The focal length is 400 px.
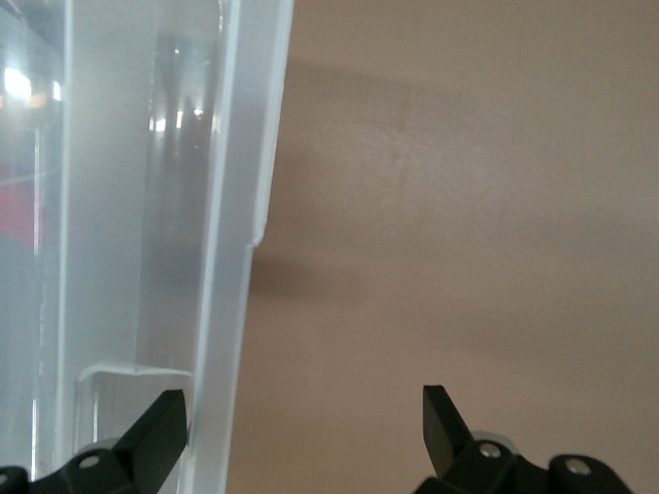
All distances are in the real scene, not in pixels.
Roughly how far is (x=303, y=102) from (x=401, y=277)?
0.153 meters

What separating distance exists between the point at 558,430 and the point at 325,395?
218 millimetres

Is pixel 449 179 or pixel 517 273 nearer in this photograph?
pixel 449 179

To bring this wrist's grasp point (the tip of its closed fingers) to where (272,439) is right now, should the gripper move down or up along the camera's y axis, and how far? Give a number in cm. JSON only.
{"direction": "down", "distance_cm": 10.5}

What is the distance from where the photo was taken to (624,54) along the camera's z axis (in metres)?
0.296

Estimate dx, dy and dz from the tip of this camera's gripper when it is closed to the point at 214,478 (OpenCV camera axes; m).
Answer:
(-0.039, 0.038, 0.004)

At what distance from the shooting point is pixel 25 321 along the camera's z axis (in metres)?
0.275

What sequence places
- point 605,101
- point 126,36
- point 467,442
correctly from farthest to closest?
point 605,101
point 126,36
point 467,442

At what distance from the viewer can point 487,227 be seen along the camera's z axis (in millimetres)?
316

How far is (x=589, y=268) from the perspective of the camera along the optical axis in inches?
13.00

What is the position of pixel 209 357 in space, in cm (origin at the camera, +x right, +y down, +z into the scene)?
(-4.9, 4.4, 16.0)

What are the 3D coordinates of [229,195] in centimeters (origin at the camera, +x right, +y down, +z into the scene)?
(-3.9, -2.0, 15.0)

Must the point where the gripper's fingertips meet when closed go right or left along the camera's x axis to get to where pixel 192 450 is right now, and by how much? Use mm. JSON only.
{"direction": "left", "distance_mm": 47}

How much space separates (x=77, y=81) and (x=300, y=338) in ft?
0.780

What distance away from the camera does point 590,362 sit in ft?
1.146

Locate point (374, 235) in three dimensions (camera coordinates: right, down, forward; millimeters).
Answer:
(33, -10, 311)

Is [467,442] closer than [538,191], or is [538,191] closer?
[467,442]

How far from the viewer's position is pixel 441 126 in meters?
0.297

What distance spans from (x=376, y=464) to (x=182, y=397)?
0.268m

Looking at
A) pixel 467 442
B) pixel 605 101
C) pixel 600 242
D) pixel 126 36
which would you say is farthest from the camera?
pixel 600 242

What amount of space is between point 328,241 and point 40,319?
0.212 metres

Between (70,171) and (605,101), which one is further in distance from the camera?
(605,101)

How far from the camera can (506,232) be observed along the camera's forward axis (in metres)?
0.318

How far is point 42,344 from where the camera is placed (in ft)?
0.910

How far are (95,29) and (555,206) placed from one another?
1.159 ft

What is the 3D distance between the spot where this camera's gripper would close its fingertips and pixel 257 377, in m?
0.178

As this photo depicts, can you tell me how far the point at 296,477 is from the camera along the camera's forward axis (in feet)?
1.146
